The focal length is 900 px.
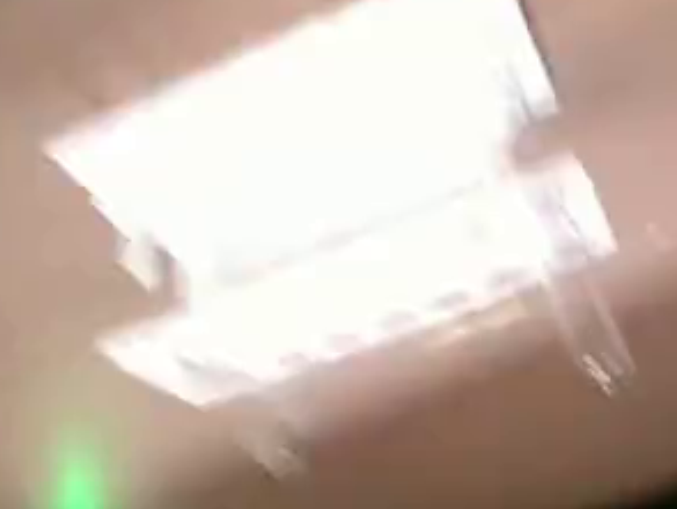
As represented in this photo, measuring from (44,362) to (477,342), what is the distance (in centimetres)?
30.1

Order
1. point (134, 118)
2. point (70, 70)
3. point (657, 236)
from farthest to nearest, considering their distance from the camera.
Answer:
point (657, 236)
point (134, 118)
point (70, 70)

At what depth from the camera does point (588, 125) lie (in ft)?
1.53

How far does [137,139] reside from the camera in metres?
0.42

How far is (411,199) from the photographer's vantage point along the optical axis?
19.45 inches

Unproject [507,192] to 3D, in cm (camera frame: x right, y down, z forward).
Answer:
(9.7, -3.5, 50.5)

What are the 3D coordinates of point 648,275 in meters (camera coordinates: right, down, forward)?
(0.224, 0.015, 0.627)

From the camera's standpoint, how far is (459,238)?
0.54 metres

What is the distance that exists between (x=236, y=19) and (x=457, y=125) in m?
0.13

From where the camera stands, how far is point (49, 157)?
1.368 ft

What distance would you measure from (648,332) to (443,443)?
233 mm

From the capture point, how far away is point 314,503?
0.93 meters

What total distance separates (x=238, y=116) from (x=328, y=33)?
0.201 feet

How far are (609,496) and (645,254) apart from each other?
0.66 meters

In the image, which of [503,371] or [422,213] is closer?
[422,213]

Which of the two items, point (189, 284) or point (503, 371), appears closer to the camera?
point (189, 284)

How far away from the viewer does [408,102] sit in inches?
16.71

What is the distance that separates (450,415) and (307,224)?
1.163 feet

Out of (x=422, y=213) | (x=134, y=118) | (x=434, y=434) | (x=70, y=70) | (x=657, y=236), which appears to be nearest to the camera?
(x=70, y=70)

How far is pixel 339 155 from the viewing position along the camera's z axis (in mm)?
451

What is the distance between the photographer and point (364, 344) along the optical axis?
636mm

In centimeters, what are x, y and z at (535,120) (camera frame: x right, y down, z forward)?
(10.2, -6.9, 45.4)

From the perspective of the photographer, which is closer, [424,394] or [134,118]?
[134,118]
